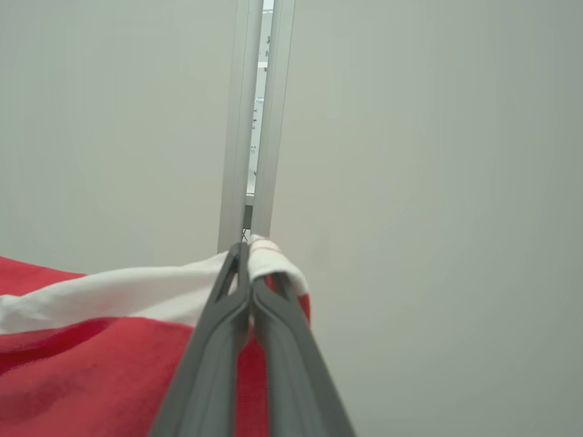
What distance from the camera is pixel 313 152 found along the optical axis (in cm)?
50.3

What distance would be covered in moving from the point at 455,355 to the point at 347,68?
43.3 centimetres

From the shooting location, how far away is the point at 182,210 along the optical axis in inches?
21.03

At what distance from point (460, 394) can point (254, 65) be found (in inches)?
22.26

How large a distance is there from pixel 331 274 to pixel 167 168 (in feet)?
1.03

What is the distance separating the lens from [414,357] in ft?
1.66

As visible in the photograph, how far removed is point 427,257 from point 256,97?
338 mm

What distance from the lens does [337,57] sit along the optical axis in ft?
1.60

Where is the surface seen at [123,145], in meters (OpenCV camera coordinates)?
(-0.287, -0.127, 0.536)

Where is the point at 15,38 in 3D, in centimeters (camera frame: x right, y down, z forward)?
(-51.2, -34.1, 54.0)

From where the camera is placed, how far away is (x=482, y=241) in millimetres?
485

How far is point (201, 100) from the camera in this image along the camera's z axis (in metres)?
0.52

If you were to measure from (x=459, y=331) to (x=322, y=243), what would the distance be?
0.22 meters

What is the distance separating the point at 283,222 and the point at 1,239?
0.57 meters

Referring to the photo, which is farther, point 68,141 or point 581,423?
point 68,141

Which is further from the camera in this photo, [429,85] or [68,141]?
[68,141]

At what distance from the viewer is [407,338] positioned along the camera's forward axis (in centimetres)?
50.6

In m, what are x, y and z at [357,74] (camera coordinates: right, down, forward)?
(0.091, -0.202, 0.487)

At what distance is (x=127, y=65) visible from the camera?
523 mm

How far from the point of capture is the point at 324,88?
1.617 ft
